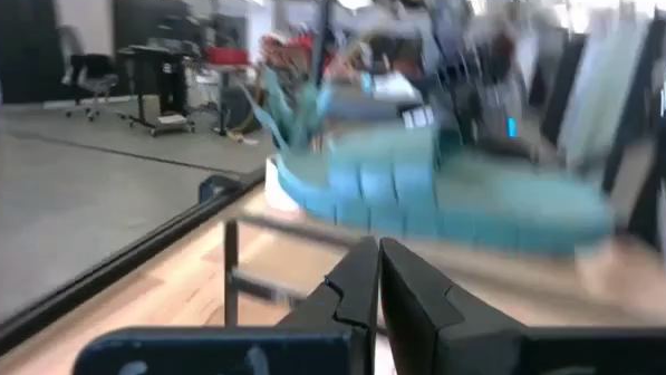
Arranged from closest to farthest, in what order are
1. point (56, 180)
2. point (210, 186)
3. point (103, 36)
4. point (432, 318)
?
1. point (432, 318)
2. point (210, 186)
3. point (56, 180)
4. point (103, 36)

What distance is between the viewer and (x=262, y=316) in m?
0.384

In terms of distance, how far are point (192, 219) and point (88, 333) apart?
23.8cm

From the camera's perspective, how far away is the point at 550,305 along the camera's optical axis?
0.446m

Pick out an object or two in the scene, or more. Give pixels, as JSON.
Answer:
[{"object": "shelf", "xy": [309, 232]}]

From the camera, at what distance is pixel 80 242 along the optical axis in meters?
2.200

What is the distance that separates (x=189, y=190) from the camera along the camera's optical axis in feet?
10.373

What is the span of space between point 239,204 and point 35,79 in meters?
4.411

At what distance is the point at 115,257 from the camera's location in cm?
44.1

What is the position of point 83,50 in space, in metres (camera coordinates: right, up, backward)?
(-2.565, 1.405, -3.773)

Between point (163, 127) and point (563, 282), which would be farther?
point (163, 127)

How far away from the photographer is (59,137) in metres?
3.961

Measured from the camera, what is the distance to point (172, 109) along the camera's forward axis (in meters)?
3.948

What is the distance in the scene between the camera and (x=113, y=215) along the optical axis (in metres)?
2.571

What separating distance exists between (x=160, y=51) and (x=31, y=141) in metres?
1.616

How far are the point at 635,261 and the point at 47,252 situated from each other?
2.610m

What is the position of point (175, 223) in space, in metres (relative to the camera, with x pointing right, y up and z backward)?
(-0.232, -0.054, -0.542)

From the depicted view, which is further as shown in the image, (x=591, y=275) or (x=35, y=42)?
(x=35, y=42)
